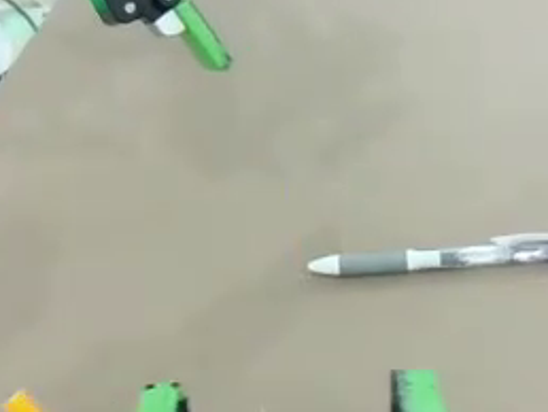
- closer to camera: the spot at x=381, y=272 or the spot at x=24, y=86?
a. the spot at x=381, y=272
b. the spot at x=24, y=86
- a
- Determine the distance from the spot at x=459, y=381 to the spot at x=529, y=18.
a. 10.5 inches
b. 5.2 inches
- a
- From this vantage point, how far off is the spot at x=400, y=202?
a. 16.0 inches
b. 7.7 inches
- a
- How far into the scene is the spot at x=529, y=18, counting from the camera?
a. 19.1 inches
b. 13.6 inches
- a
